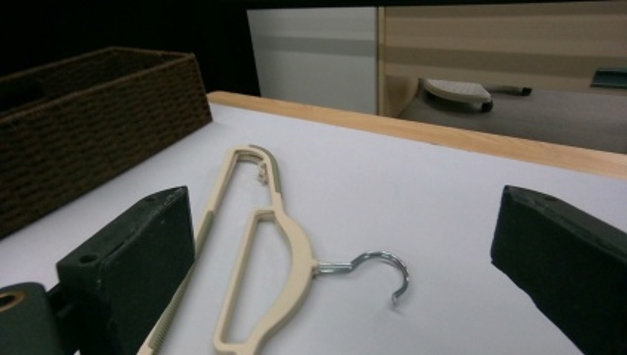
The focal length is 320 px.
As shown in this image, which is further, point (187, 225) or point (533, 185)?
point (533, 185)

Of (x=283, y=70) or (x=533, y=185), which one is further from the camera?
(x=283, y=70)

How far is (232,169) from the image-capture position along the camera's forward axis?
0.442 metres

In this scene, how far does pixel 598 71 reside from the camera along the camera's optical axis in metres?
1.105

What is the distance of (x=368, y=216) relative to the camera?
1.122ft

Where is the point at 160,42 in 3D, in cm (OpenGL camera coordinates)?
(-57.4, 50.8, -120.2)

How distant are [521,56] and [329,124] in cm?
108.4

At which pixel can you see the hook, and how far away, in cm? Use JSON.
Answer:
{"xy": [336, 268], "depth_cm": 29.0}

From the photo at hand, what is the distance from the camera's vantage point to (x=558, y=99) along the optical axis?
1.795 m

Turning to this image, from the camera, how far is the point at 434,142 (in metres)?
0.483

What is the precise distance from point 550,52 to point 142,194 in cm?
138.5

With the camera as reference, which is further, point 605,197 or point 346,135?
point 346,135

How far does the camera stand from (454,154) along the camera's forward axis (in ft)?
1.368

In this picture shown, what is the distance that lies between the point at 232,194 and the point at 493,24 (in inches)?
49.78

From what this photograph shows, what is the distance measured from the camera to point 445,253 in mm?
291

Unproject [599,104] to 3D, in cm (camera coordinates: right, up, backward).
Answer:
(152.7, 38.8, -170.1)

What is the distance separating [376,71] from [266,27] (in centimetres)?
63.0

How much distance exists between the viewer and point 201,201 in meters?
0.395
